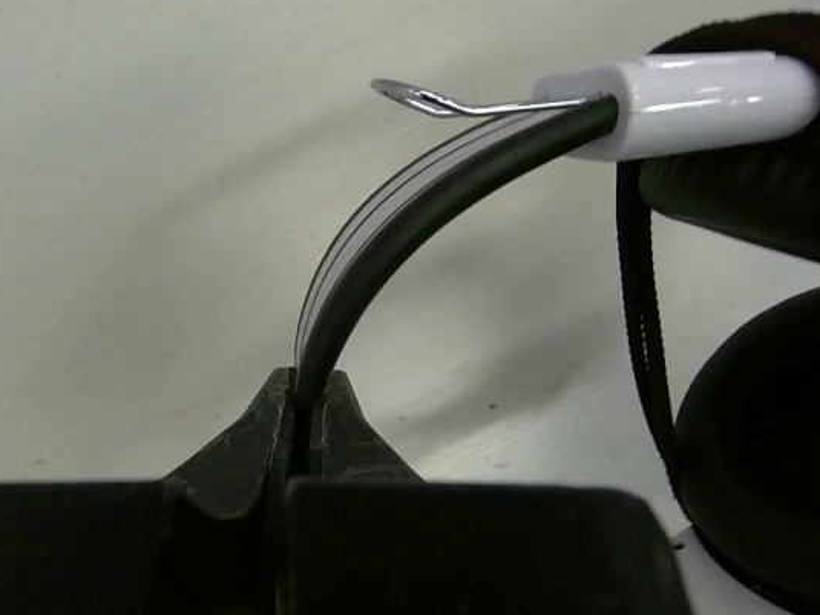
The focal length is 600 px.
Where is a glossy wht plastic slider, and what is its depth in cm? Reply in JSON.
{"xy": [685, 103], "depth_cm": 10.5}
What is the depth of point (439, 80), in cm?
30.4
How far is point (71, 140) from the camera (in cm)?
30.1
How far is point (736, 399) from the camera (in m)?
0.182
